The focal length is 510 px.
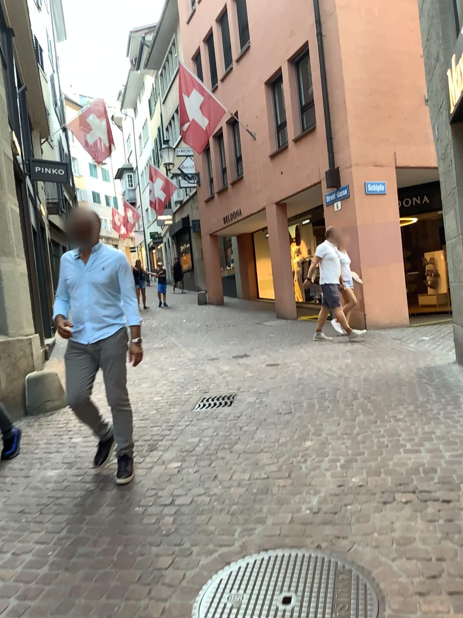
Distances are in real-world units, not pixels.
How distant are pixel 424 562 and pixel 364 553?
0.25 m

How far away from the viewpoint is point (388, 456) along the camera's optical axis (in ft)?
10.4

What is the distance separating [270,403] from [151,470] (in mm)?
1535

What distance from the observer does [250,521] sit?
2.60 m

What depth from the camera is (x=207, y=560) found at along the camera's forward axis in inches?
90.7

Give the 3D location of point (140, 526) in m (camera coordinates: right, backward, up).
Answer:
(-0.48, -2.70, -1.17)

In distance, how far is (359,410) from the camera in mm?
4145

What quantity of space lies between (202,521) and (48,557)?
0.77m

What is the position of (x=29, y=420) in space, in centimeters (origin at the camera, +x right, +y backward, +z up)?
(-187, -476, -109)

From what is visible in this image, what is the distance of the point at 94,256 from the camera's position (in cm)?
348

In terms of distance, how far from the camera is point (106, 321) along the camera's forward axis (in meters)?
3.42

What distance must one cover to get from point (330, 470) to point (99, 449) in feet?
5.41

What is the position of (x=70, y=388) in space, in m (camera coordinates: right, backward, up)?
(-1.10, -3.51, -0.59)

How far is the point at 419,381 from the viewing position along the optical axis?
4.80 m

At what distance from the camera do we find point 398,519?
8.00ft

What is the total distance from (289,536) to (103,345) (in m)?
1.71

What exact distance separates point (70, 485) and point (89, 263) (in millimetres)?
1454

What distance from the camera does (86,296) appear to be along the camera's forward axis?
3.42m
